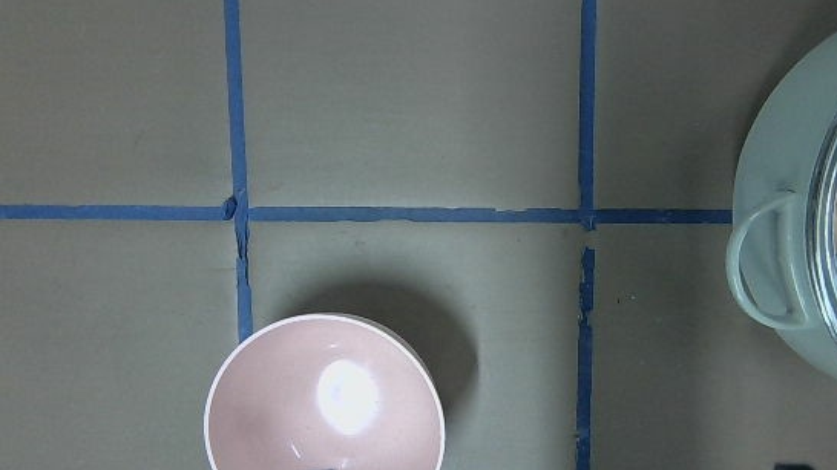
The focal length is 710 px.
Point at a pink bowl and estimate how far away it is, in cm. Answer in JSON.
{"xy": [322, 391], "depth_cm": 49.9}
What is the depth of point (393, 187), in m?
0.489
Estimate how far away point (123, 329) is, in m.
0.505
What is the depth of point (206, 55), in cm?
48.1
